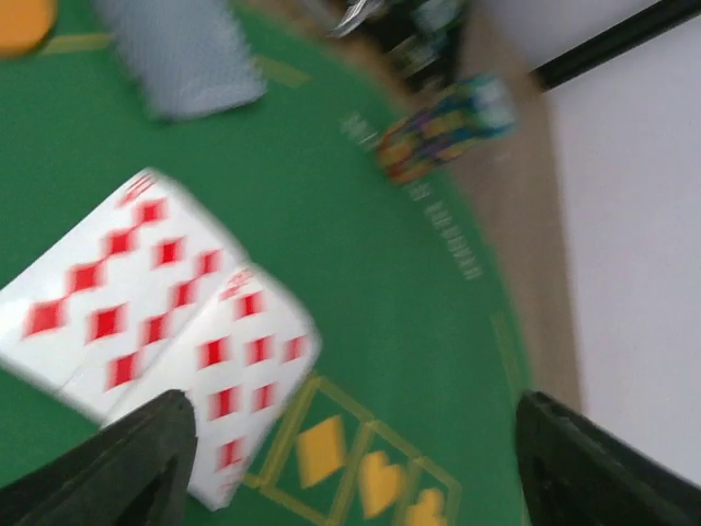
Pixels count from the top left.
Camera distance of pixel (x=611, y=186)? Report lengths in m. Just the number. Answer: 0.533
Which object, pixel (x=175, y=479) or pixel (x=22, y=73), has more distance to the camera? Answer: pixel (x=22, y=73)
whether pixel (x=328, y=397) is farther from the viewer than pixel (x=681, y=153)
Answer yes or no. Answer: no
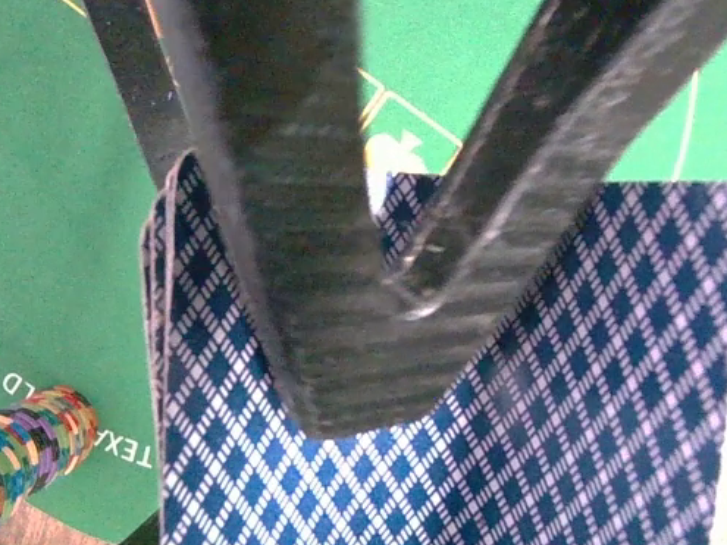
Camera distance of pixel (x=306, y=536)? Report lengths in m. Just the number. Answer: 0.059
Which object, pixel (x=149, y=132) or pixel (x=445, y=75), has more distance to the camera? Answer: pixel (x=445, y=75)
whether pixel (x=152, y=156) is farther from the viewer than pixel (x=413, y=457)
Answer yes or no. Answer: yes
